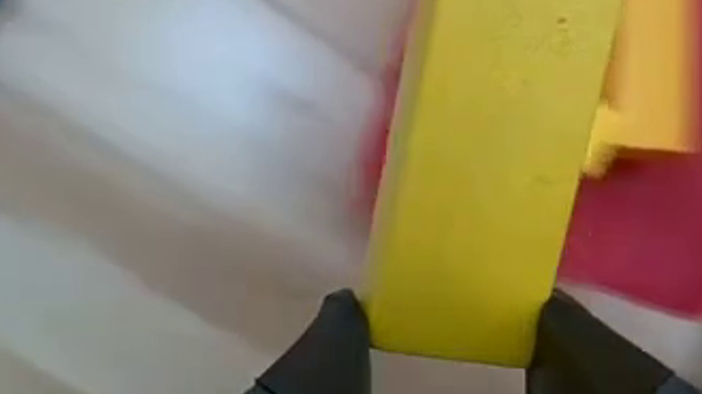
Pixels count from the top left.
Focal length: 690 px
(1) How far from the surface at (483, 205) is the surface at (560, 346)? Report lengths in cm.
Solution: 2.1 centimetres
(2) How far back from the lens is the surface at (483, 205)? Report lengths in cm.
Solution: 9.4 centimetres
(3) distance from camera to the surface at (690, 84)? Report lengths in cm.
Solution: 26.6 centimetres
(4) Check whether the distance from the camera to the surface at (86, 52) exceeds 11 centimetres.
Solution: Yes
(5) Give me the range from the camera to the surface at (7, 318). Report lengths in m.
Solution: 0.242 metres
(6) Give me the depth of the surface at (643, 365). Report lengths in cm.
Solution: 7.7 centimetres
